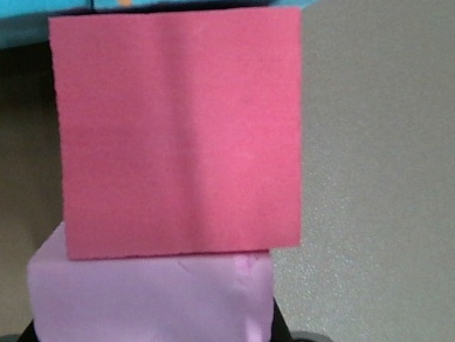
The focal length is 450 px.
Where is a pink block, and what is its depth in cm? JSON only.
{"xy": [179, 103], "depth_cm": 10.9}
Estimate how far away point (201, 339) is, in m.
0.12
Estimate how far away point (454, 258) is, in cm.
18.3
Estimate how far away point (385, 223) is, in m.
0.18
